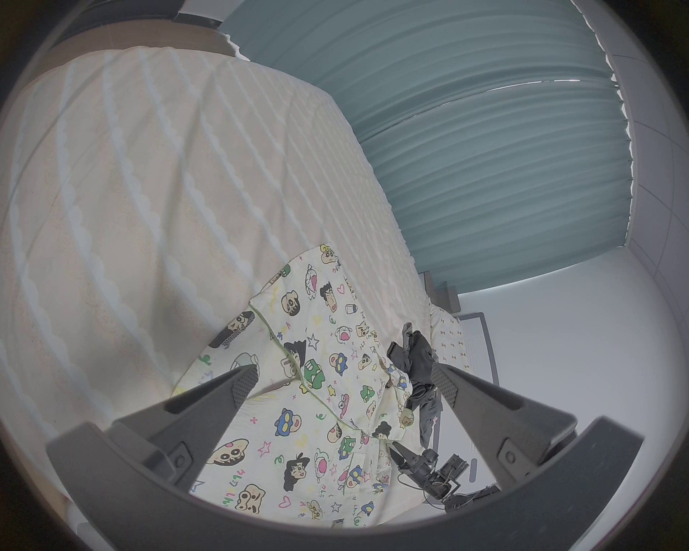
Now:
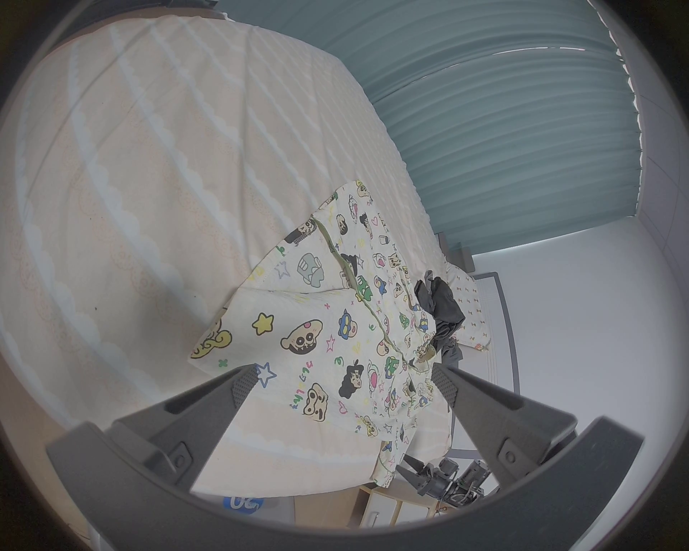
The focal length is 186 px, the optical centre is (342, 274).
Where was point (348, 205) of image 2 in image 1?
[304, 279]
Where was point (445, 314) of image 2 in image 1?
[421, 374]
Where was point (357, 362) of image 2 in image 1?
[301, 455]
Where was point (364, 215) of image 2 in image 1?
[327, 285]
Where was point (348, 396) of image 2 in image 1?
[288, 488]
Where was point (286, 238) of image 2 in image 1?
[212, 343]
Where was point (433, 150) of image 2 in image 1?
[421, 191]
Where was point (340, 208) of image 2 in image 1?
[291, 285]
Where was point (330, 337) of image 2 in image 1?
[263, 444]
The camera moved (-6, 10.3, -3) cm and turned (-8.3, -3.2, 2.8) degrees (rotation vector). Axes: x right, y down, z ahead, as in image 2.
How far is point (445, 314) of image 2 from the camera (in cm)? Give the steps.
Match in image 1: (421, 374)
Lens distortion: too large to triangulate
Depth by eye ≈ 62.2 cm
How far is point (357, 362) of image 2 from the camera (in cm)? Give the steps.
Match in image 1: (301, 455)
Lens distortion: too large to triangulate
Depth by eye ≈ 28.0 cm
